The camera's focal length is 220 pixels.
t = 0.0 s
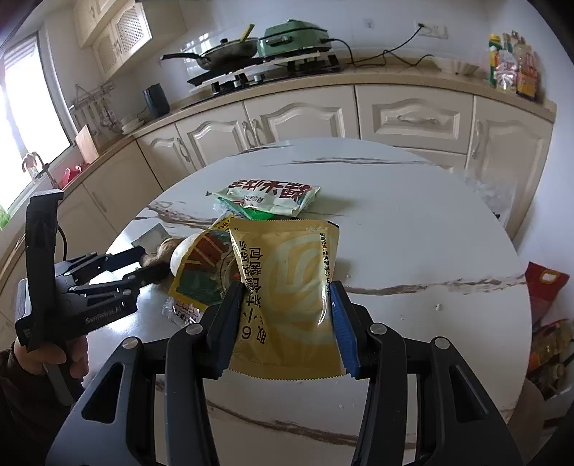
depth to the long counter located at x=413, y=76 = 0.457 m.
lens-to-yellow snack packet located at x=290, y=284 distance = 0.122 m.
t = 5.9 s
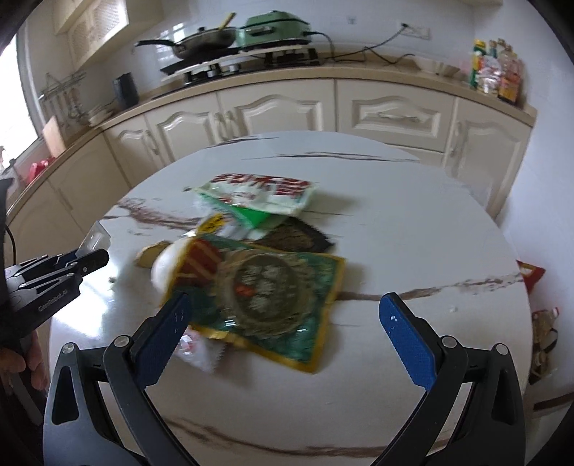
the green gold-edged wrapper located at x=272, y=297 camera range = 0.142 m.
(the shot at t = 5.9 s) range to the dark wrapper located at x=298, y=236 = 0.200 m.
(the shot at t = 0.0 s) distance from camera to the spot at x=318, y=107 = 0.650 m.
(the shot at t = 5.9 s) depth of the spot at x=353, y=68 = 0.509 m.
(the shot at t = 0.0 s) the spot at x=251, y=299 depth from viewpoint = 0.116 m.
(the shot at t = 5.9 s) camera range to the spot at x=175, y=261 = 0.144 m.
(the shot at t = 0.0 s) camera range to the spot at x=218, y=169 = 0.396 m.
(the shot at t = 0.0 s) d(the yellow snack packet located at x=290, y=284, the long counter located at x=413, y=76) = 0.701 m.
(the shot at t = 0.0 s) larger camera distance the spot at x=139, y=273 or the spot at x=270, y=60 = The spot at x=270, y=60.
